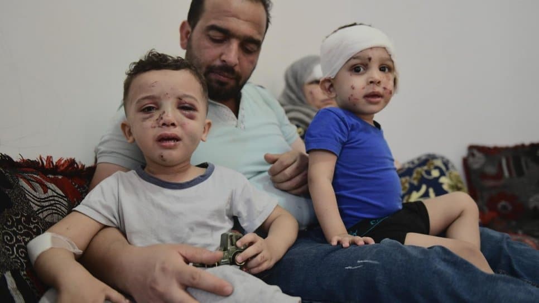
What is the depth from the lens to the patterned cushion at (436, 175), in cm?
216.8
